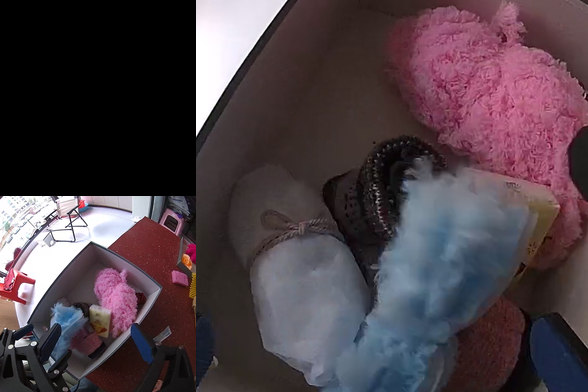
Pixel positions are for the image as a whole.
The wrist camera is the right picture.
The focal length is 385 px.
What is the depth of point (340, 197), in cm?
20.9
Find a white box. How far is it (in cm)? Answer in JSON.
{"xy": [275, 90], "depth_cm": 19.9}
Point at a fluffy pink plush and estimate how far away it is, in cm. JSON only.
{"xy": [492, 90], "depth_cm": 19.5}
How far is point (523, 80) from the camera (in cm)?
18.7
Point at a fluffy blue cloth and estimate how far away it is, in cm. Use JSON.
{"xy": [429, 296], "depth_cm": 13.3}
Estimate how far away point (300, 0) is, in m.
0.172
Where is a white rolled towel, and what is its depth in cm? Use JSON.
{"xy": [299, 270], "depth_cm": 16.2}
